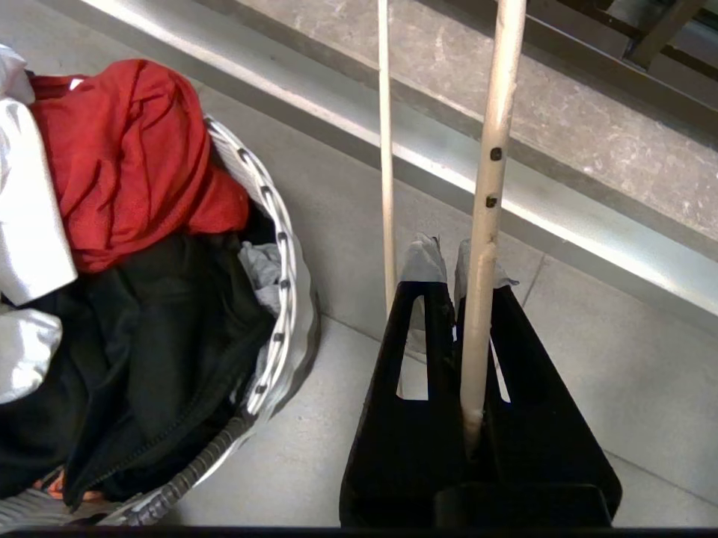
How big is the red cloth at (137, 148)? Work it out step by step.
Real size ≈ 12.5 cm
Edges: (113, 64), (163, 237)
Size in pixels = sqrt((163 - 113)^2 + (237 - 64)^2) = 180 px
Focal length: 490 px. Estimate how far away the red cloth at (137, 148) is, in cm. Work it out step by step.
Depth = focal length * real size / size in pixels = 490 * 12.5 / 180 = 34.0 cm
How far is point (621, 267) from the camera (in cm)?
65.1
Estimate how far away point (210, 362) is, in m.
0.35
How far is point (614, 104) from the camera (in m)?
0.48
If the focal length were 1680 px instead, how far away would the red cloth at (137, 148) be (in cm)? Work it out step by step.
Depth = focal length * real size / size in pixels = 1680 * 12.5 / 180 = 116.7 cm
